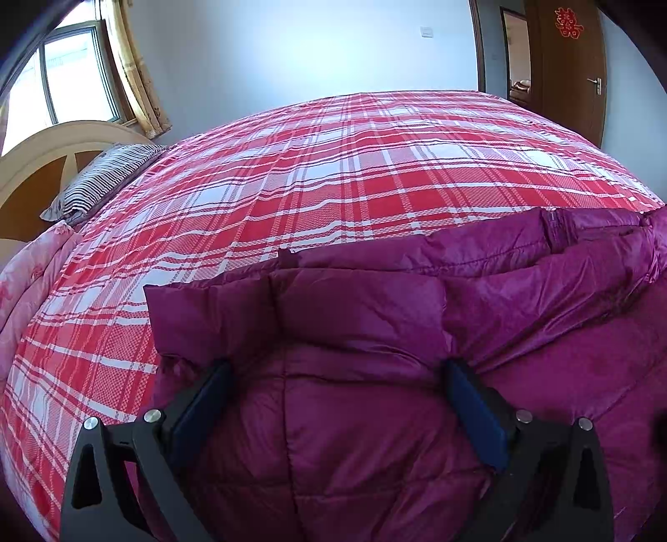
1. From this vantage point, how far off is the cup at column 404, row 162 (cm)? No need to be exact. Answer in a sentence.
I can't find the cup in this picture.
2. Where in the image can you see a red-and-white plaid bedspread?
column 354, row 167
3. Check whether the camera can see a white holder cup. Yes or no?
no
